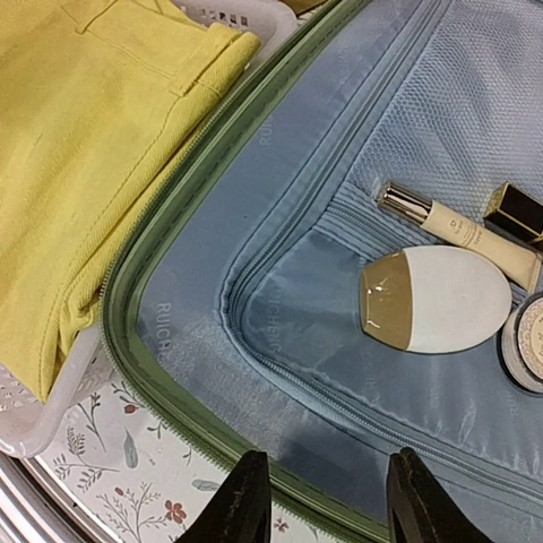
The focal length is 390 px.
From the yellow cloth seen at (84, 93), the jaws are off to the right as seen in the photo.
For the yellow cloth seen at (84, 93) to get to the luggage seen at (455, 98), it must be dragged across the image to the right.
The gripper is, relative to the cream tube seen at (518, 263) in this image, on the left.
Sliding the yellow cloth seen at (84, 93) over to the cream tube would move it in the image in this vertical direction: down.
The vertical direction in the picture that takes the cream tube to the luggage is up.
